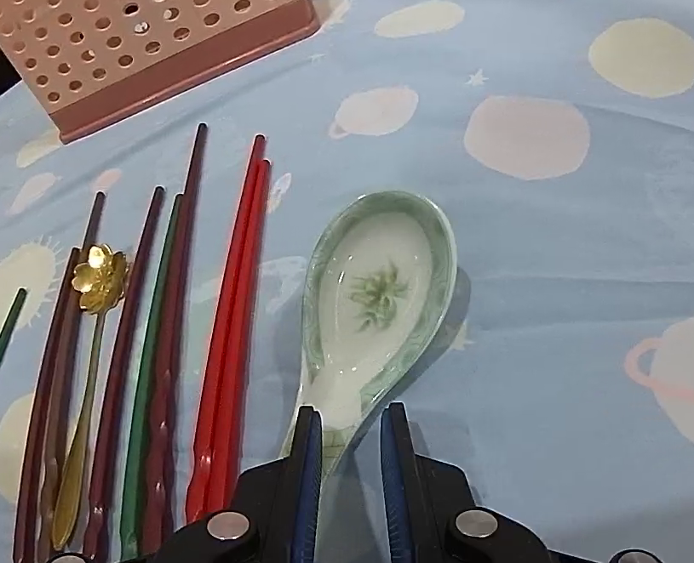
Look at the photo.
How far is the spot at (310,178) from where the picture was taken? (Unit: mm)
201 mm
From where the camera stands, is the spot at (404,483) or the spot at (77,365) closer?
the spot at (404,483)
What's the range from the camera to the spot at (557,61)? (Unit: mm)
203 mm
